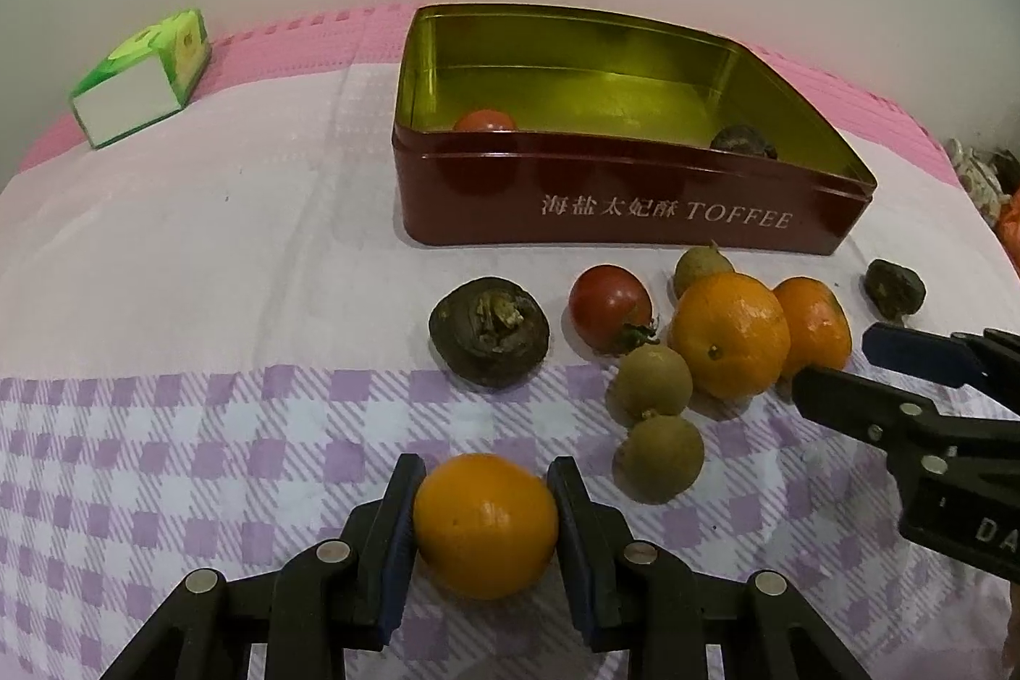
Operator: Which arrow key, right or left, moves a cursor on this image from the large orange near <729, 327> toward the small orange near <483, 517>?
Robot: Left.
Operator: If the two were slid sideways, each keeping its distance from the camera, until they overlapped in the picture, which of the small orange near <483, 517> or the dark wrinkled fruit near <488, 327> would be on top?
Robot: The small orange.
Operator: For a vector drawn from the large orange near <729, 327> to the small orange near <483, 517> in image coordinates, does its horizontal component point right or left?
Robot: Left.
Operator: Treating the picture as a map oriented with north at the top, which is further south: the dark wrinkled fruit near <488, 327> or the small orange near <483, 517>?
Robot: The small orange.
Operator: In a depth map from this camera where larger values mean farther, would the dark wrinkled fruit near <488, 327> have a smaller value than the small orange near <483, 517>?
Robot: No.
